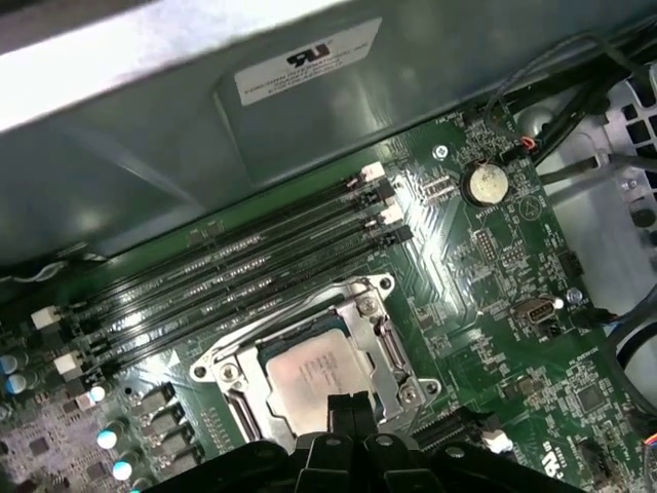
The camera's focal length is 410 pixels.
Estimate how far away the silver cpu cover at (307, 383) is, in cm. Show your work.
True size ~ 8.2 cm
Edges: (234, 416), (400, 343)
Size in pixels = sqrt((400 - 234)**2 + (416 - 343)**2) = 181 px
Depth = focal length * true size / size in pixels = 410 * 8.2 / 181 = 18.6 cm
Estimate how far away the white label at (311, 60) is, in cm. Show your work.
True size ~ 3.0 cm
Edges: (238, 90), (375, 35)
Size in pixels = sqrt((375 - 238)**2 + (90 - 35)**2) = 148 px
Depth = focal length * true size / size in pixels = 410 * 3.0 / 148 = 8.3 cm
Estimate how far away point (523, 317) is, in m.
0.200
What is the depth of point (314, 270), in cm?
18.9
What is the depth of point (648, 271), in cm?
22.8
